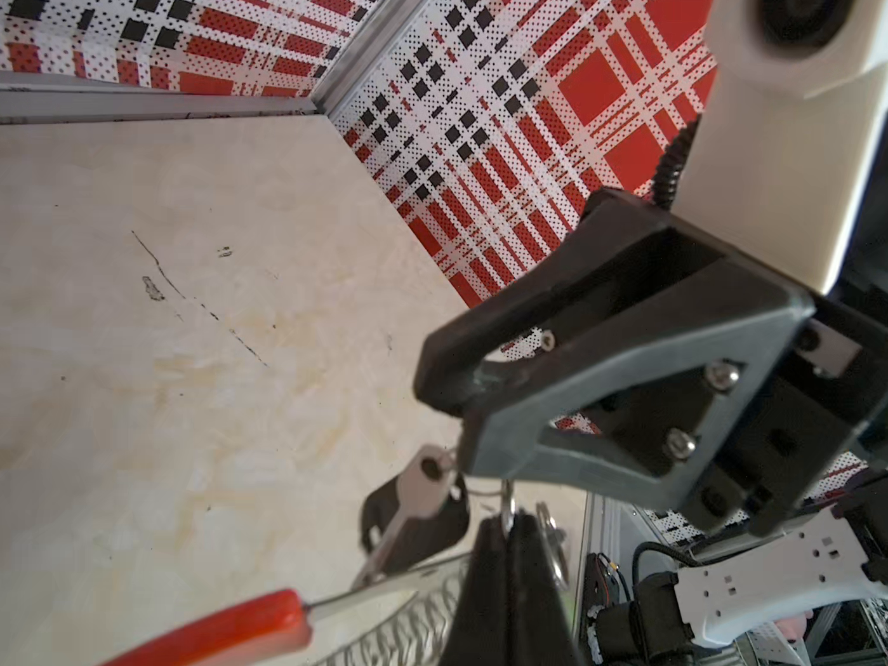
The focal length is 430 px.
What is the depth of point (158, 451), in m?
0.293
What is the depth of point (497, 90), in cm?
63.9
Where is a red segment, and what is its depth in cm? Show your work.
Pixel: (589, 88)
Edge pixels: (575, 69), (607, 106)
Apparent size = √((607 − 575)² + (106 − 69)²) = 49 px
True size ≈ 6.6 cm
Depth = focal length × true size / apparent size = 430 × 6.6 / 49 = 57.9 cm
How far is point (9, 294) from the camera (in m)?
0.273
